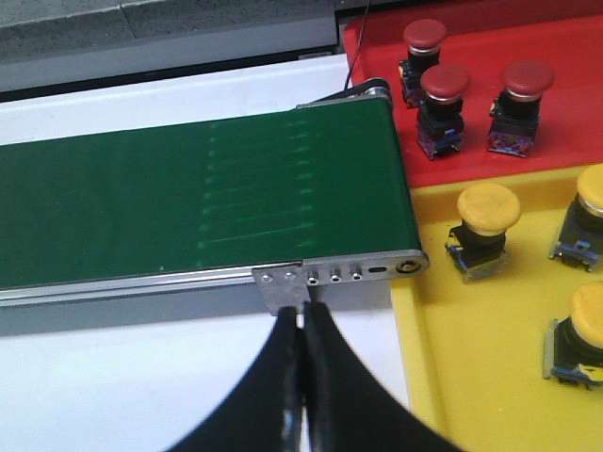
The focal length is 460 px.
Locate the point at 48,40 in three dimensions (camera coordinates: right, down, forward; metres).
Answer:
(-0.278, -0.195, 0.521)

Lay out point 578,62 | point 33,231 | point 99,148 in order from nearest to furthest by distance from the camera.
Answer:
point 33,231 → point 99,148 → point 578,62

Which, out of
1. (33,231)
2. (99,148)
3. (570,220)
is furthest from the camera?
(99,148)

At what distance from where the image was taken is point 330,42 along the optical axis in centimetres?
54.2

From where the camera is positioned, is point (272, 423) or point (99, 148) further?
point (99, 148)

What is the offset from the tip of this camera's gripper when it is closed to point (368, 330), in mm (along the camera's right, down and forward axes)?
(48, 52, 223)

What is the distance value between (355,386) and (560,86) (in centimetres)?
47.6

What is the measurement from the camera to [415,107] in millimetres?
465

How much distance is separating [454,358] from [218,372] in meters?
0.166

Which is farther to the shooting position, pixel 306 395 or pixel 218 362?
pixel 218 362

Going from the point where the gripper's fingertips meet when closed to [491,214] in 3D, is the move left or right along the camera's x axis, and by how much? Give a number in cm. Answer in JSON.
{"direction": "right", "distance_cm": 11.7}

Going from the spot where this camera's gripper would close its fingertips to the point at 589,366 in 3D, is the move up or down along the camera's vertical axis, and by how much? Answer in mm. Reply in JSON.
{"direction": "down", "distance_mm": 54}

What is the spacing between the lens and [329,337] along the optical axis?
94mm

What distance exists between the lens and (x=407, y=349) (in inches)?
11.63

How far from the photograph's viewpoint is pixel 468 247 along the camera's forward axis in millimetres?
321

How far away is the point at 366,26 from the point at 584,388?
1.321 ft

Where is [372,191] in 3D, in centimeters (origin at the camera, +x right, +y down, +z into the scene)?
(5.2, -1.7, 32.5)

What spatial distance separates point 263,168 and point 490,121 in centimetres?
23.1

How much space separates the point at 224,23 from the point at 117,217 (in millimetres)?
270

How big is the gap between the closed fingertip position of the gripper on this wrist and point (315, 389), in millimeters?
35

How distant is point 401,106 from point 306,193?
19.3 cm

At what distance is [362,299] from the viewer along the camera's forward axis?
13.98 inches

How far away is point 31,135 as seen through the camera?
0.532 m

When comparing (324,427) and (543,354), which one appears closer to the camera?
(324,427)

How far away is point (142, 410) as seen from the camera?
0.329 metres

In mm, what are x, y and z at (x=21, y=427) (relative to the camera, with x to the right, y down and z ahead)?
(-198, 152, 333)

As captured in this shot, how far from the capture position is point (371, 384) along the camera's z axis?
78mm
